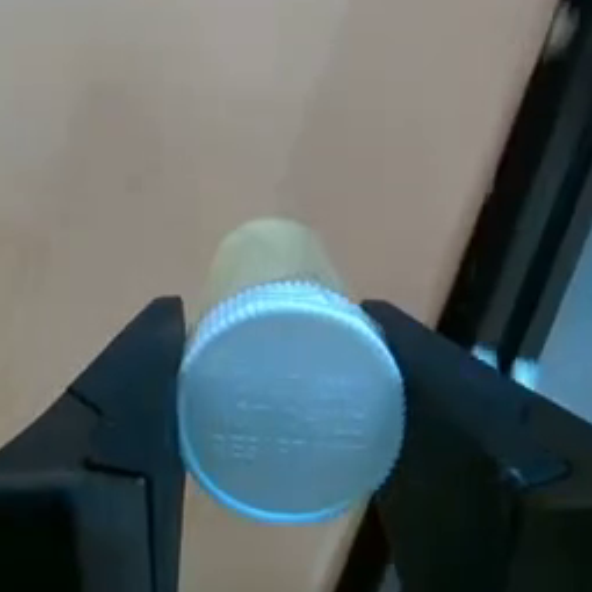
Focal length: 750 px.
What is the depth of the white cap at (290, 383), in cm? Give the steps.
Real size ≈ 2.7 cm
Edge pixels: (290, 282), (290, 521)
Apparent size = 521 - 282 = 239 px
Distance from the camera = focal length * real size / apparent size = 750 * 2.7 / 239 = 8.5 cm
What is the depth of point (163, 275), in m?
0.16
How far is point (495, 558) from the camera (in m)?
0.06
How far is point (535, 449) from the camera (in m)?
0.06
